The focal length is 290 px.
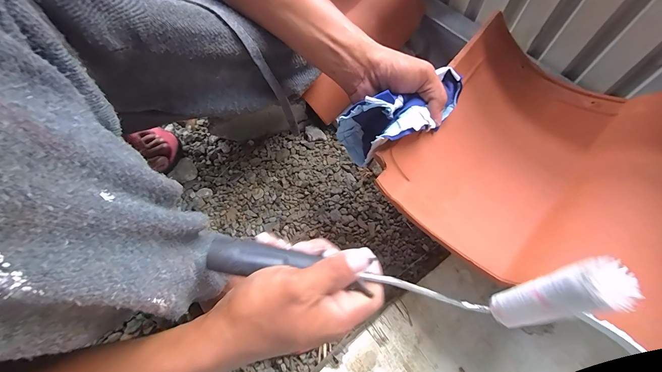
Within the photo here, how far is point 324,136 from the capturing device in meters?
0.568

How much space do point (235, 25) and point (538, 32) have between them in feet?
1.472

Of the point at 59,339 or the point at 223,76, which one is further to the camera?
the point at 223,76

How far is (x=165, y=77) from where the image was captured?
0.314 m

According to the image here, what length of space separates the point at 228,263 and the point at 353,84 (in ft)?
0.744

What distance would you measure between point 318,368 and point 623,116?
1.632ft

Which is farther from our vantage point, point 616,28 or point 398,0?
point 398,0

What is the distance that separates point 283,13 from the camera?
12.54 inches

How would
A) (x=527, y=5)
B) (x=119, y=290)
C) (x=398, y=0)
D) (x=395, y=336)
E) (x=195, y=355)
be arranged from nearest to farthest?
(x=119, y=290)
(x=195, y=355)
(x=395, y=336)
(x=527, y=5)
(x=398, y=0)

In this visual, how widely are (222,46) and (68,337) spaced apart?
293 mm

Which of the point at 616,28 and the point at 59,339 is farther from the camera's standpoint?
the point at 616,28

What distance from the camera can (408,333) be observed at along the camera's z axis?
391mm

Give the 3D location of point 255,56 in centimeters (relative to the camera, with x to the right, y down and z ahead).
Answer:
(-9.2, -15.7, 34.9)

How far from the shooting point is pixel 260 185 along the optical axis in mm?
532

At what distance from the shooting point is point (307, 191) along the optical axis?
514 mm

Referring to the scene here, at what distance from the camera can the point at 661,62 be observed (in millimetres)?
355

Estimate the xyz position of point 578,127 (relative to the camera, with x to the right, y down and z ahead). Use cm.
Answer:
(31.7, -7.5, 36.9)

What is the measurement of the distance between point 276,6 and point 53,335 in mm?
331

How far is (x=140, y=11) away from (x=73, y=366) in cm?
26.5

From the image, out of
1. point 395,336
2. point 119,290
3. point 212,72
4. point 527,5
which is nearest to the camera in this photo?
point 119,290

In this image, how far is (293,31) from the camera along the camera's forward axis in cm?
32.7

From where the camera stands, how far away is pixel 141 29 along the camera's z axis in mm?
253

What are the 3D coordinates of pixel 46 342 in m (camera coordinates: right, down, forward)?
(-0.127, 0.070, 0.129)
